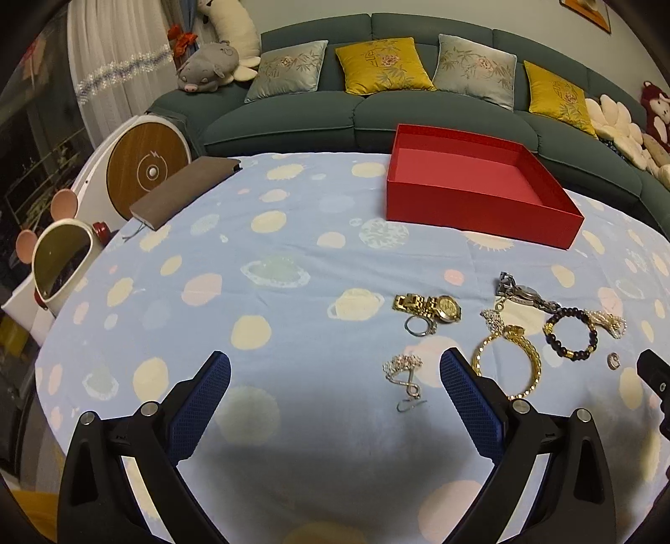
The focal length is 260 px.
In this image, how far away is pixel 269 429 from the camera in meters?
0.147

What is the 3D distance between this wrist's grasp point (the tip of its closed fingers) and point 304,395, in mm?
57

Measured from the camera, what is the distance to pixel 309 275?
23.5 cm

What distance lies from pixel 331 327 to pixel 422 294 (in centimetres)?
8.0

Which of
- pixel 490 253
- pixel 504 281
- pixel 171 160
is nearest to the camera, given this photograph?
pixel 504 281

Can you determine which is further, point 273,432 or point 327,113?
point 327,113

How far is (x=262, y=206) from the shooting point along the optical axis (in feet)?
1.081

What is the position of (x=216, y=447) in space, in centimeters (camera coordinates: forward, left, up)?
(13.7, 8.2, -11.4)

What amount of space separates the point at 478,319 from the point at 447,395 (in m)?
0.070

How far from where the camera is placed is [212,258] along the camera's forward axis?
0.268 m

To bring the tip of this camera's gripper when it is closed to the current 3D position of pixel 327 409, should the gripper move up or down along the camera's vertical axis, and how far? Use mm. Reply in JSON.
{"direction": "down", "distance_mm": 49}

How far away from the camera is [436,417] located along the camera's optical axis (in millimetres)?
142

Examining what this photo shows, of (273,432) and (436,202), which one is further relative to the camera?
(436,202)

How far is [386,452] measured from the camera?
131mm

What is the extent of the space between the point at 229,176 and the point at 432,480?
1.658ft

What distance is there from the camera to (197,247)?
28.6 centimetres

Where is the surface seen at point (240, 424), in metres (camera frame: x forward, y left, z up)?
(0.149, 0.065, -0.098)

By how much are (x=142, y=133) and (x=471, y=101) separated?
1.361 meters

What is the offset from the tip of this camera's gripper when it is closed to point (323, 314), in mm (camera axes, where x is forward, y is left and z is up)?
(75, 10, 8)

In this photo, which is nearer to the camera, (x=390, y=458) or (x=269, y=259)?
(x=390, y=458)

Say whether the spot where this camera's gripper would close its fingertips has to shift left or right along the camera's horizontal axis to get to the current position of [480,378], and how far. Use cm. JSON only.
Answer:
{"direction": "right", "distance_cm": 5.4}

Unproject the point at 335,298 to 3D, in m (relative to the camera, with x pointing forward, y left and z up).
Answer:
(0.214, 0.001, -0.015)

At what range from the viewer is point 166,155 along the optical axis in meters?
0.847

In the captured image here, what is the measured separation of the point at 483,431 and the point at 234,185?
1.460 ft

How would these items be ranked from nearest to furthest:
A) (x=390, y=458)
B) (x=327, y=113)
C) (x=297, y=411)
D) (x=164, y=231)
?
(x=390, y=458), (x=297, y=411), (x=164, y=231), (x=327, y=113)

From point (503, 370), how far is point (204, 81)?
1422mm

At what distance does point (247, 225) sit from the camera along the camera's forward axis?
0.991 feet
